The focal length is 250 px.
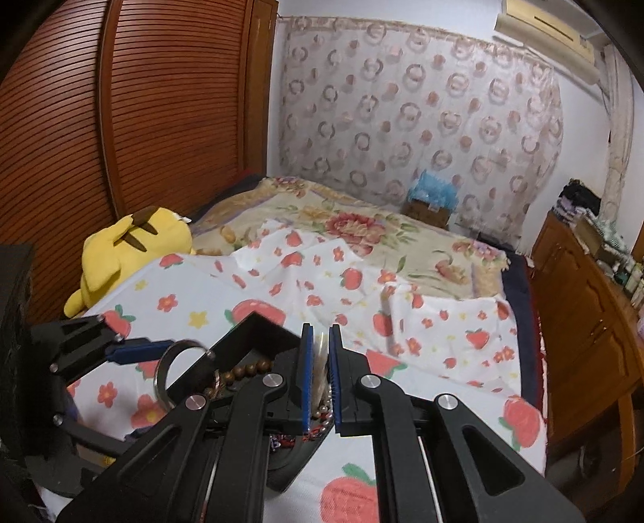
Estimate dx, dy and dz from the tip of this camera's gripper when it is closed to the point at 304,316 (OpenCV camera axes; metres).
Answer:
(-0.041, 0.074, 0.471)

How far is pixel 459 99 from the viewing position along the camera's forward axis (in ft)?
4.10

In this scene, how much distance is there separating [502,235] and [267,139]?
2205mm

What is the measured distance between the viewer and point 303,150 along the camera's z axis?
6.573 ft

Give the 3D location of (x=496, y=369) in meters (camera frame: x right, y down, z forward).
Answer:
(0.499, 0.279, 0.534)

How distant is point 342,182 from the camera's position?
2.03 m

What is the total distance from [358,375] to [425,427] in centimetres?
3.2

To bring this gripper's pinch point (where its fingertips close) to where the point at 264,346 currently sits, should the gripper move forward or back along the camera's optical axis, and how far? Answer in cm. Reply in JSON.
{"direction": "forward", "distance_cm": 13.0}

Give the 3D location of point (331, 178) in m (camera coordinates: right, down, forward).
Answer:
(0.092, -0.812, 2.049)

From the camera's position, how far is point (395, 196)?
1.91 metres

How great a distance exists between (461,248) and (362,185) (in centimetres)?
115.1

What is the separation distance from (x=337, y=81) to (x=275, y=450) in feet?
7.03

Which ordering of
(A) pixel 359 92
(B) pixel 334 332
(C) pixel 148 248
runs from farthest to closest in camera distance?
(A) pixel 359 92, (C) pixel 148 248, (B) pixel 334 332

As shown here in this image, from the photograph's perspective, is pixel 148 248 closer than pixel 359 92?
Yes

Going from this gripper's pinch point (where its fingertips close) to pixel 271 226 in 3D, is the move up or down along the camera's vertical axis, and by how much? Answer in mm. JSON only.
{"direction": "up", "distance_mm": 220}

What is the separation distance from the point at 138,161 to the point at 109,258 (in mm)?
427

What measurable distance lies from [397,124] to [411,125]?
4.27 inches

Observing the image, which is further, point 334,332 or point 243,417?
point 334,332

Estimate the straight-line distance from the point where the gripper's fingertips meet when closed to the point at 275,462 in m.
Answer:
0.15

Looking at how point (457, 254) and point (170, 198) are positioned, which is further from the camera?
point (457, 254)

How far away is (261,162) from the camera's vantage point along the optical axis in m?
2.08

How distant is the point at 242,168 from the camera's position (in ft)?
3.99

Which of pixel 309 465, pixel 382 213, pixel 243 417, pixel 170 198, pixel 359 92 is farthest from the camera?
pixel 359 92

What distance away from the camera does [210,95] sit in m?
0.80

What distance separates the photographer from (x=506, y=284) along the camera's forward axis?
0.87 meters

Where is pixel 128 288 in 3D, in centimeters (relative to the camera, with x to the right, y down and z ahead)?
(-32.6, 2.8, 32.6)

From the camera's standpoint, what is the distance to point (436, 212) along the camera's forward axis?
1589 mm
